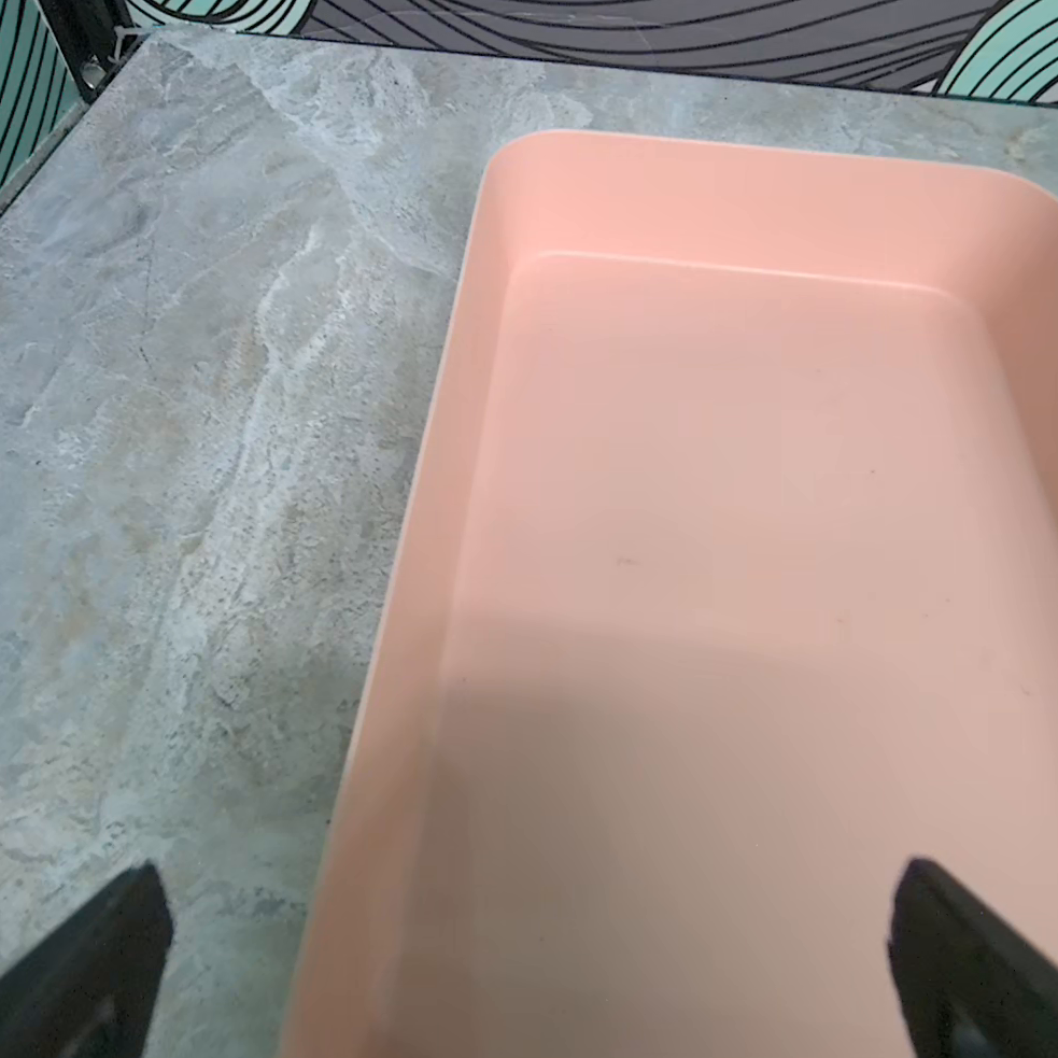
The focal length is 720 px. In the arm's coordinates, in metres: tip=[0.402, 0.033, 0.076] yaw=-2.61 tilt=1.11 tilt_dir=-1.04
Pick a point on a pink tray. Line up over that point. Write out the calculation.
Pink tray: pixel (831, 600)
Going straight down, the gripper lands at: (527, 946)
Error right in the picture ≈ 0.080 m
Error up in the picture ≈ 0.073 m
Picture right, in the arm's axes = (cos(yaw), sin(yaw)) = (cos(-2.61), sin(-2.61)) = (-0.862, -0.507)
Picture up, in the arm's axes = (-sin(yaw), cos(yaw)) = (0.507, -0.862)
Move = error right × picture right + error up × picture up = 0.080 × (-0.862, -0.507) + 0.073 × (0.507, -0.862) = (-0.032, -0.103) m
New position = tip + move = (0.402, 0.033) + (-0.032, -0.103) = (0.370, -0.070) m
Length of the move = √((-0.032)² + (-0.103)²) = 0.108 m
Lined up before the move (within 0.02 m)? 0.108 ≥ 0.02, so no
